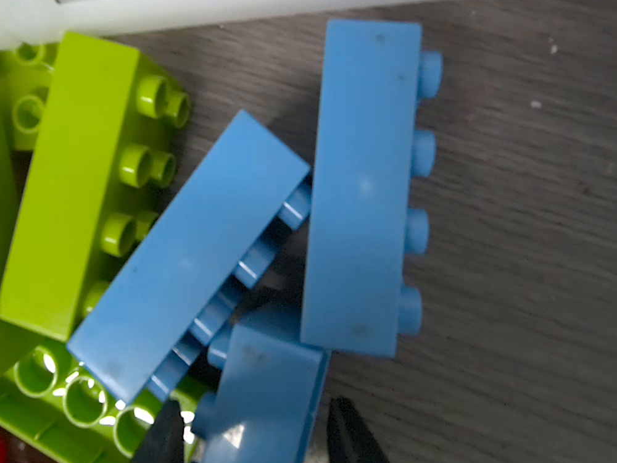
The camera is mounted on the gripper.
> If you scanned the image starting at its right edge, which would you reach last, the lime brick @ (103, 162) or the light blue brick @ (255, 425)?
the lime brick
> After a horizontal flip of the picture, which one should I tell a viewer is the leftmost, the light blue brick @ (255, 425) or the lime brick @ (103, 162)?
the light blue brick
